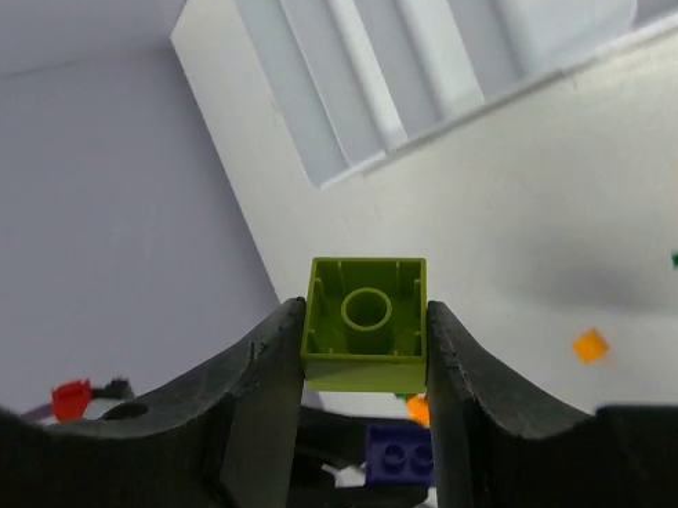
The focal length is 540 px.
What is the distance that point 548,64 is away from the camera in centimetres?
28.8

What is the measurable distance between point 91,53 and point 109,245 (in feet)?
0.879

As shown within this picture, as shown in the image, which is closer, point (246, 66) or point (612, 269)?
point (612, 269)

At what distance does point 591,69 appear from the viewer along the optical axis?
0.896ft

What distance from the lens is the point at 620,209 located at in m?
0.290

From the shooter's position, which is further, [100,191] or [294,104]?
[100,191]

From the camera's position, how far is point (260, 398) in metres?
0.095

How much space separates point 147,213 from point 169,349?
20.4 cm

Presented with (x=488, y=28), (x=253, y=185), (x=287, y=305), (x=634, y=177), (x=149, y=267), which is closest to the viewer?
(x=287, y=305)

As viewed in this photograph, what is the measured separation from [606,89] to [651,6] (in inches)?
2.50

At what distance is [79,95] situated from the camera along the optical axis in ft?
2.592

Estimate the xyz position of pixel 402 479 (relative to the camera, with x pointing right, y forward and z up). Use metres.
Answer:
(0.033, 0.283, -0.118)

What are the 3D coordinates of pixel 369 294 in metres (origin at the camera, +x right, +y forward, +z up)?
(0.008, 0.144, -0.011)

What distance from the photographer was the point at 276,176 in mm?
672

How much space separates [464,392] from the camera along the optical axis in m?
0.082

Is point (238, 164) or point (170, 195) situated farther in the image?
point (170, 195)

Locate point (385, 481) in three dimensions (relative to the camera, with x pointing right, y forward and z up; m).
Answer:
(0.025, 0.284, -0.119)

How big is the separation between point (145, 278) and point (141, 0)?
14.79 inches

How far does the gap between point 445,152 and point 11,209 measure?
0.623 metres

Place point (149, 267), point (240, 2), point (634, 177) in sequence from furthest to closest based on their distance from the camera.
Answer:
point (149, 267) > point (240, 2) > point (634, 177)

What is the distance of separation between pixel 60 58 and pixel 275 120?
356 millimetres

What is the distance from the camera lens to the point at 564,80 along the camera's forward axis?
289 millimetres

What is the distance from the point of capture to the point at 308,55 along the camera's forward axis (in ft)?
1.413
